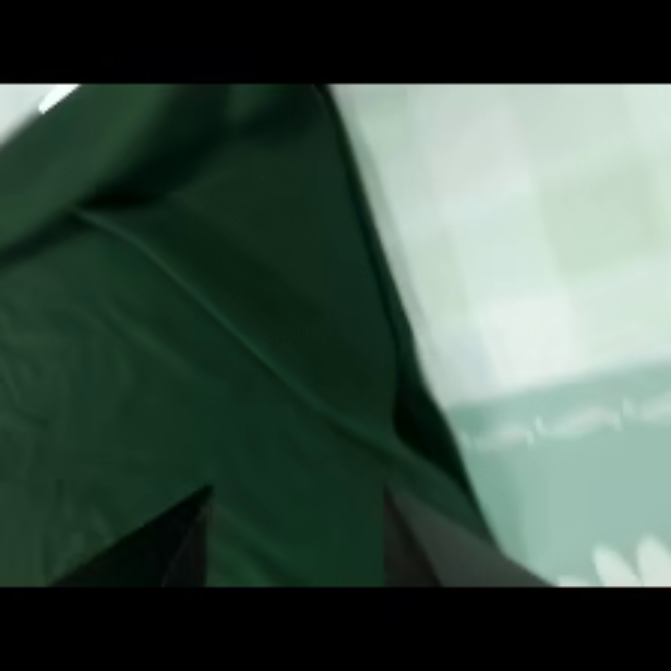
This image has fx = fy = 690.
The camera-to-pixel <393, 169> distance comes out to 31.2 cm.
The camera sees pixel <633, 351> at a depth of 26.4 cm.
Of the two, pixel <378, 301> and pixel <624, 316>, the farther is pixel <378, 301>.
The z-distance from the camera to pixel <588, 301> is 27.0 cm.
